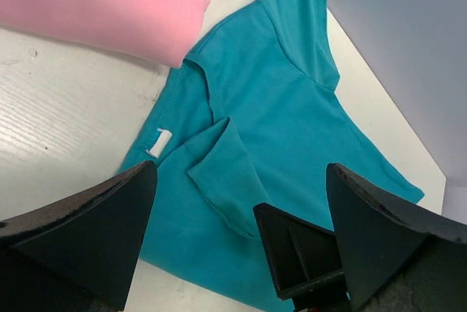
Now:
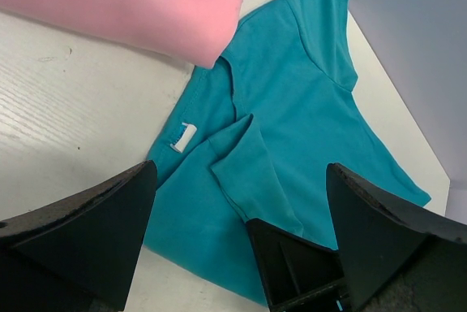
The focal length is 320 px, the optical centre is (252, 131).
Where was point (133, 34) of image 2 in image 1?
[97, 35]
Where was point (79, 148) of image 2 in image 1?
[46, 148]
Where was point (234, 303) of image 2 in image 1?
[216, 305]
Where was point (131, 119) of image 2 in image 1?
[101, 119]
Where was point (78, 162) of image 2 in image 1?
[45, 162]
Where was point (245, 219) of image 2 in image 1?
[227, 219]
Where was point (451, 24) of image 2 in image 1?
[429, 20]
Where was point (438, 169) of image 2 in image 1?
[433, 168]
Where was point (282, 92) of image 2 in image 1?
[260, 92]
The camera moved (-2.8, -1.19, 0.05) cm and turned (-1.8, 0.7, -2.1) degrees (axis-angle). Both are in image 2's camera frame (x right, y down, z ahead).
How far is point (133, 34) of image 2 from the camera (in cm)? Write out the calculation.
Same point in image 1: (97, 35)
Lens distortion: small
Corrected for the turn = (97, 35) rotated by (1.8, -0.7, 2.1) degrees = (94, 18)
Disparity in x = 94 - 133 = -39 px
Pixels from centre = 94 - 252 = -158 px
Depth = (focal length × move right - pixels from centre × move ahead) / disparity = (320 × (-2.8) - (-158) × 0.05) / (-39) = (-896 - (-7.9)) / (-39) = -888.1 / (-39) = 22.8 cm
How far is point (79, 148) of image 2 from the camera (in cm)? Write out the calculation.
Same point in image 1: (46, 148)
Lens distortion: small
Corrected for the turn = (46, 148) rotated by (1.8, -0.7, 2.1) degrees = (40, 130)
Disparity in x = 40 - 79 = -39 px
Pixels from centre = 40 - 252 = -212 px
Depth = (focal length × move right - pixels from centre × move ahead) / disparity = (320 × (-2.8) - (-212) × 0.05) / (-39) = (-896 - (-10.6)) / (-39) = -885.4 / (-39) = 22.7 cm
